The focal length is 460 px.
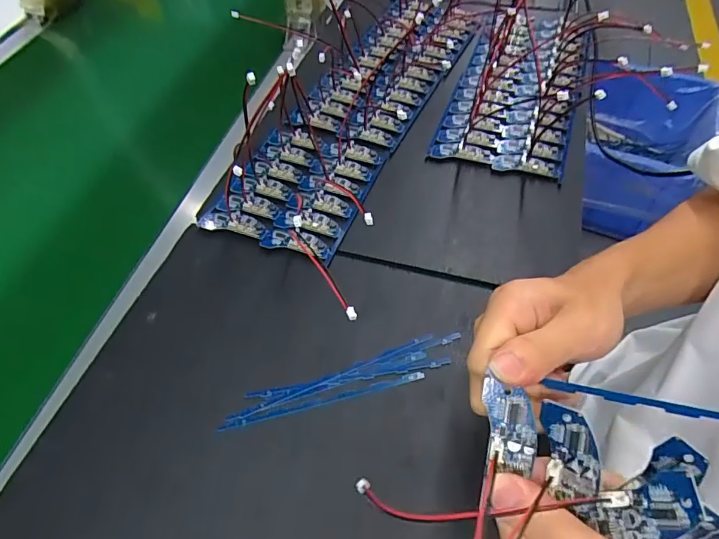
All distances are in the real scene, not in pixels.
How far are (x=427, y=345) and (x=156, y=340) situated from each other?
0.23m

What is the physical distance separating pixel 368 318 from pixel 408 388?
0.07 metres

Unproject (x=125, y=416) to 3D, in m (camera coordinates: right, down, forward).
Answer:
(-0.176, 0.111, 0.355)

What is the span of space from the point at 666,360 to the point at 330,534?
26.7 cm

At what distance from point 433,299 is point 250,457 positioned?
0.19m

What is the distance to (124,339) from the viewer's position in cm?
39.0

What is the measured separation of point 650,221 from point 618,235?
3.74 inches

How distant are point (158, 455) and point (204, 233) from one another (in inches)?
7.78

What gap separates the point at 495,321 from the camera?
0.24 m

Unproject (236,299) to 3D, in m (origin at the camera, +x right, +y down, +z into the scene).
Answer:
(-0.106, 0.025, 0.402)

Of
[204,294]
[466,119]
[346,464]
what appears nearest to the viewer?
[346,464]

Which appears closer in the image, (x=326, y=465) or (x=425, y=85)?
(x=326, y=465)

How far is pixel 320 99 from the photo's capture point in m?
0.54

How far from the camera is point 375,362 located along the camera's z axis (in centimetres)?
36.3

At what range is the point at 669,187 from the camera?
114.9 centimetres

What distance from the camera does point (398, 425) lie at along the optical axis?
333 millimetres

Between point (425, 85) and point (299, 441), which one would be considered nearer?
point (299, 441)

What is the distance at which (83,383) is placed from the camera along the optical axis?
371 mm

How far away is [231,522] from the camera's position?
0.31 metres

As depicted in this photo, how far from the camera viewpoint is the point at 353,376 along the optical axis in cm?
35.7

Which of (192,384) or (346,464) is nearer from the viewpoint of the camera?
(346,464)

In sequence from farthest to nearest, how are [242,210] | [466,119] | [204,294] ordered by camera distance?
[466,119] → [242,210] → [204,294]

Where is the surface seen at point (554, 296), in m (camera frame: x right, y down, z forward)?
(0.104, 0.014, 0.244)
